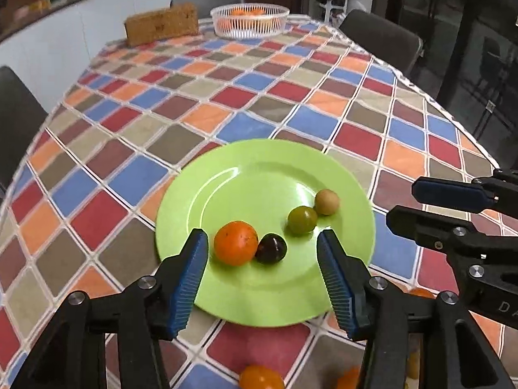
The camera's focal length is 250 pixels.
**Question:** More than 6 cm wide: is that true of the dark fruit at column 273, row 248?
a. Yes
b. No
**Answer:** b. No

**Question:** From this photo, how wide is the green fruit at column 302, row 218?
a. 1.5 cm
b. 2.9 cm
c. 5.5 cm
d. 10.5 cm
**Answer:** b. 2.9 cm

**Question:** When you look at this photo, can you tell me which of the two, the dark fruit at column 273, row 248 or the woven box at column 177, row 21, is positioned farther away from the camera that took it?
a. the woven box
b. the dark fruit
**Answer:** a. the woven box

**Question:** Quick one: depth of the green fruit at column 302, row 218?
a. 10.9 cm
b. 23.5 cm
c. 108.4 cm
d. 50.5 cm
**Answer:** b. 23.5 cm

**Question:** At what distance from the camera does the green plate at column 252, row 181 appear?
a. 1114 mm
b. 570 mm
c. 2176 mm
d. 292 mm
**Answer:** d. 292 mm

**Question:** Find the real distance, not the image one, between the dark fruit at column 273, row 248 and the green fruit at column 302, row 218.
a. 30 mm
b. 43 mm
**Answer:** b. 43 mm

